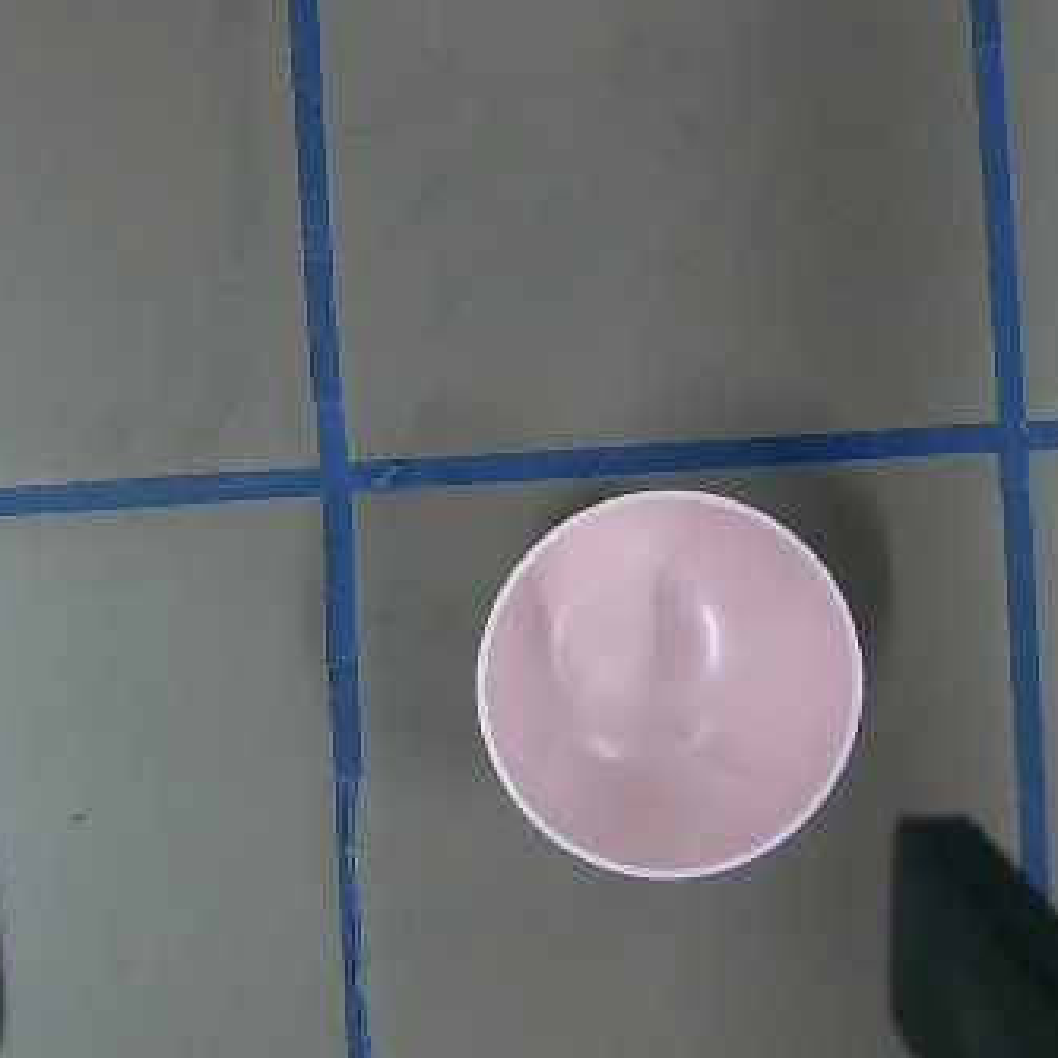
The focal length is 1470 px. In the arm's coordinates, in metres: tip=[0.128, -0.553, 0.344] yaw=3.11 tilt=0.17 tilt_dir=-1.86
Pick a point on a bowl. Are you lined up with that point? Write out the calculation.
Bowl: pixel (669, 673)
Going straight down, the gripper lands at: (329, 565)
Offset right in the image ≈ 0.116 m
Offset up in the image ≈ -0.040 m
Image right, in the arm's axes = (cos(yaw), sin(yaw)) = (cos(3.11), sin(3.11)) = (-1.000, 0.032)
Image up, in the arm's axes = (-sin(yaw), cos(yaw)) = (-0.032, -1.000)
Move = offset right · image right + offset up · image up = 0.116 · (-1.000, 0.032) + (-0.040) · (-0.032, -1.000) = (-0.115, 0.044) m
New position = tip + move = (0.128, -0.553) + (-0.115, 0.044) = (0.013, -0.509) m
Length of the move = √((-0.115)² + 0.044²) = 0.123 m
Lined up (within 0.02 m)? 0.123 ≥ 0.02, so no
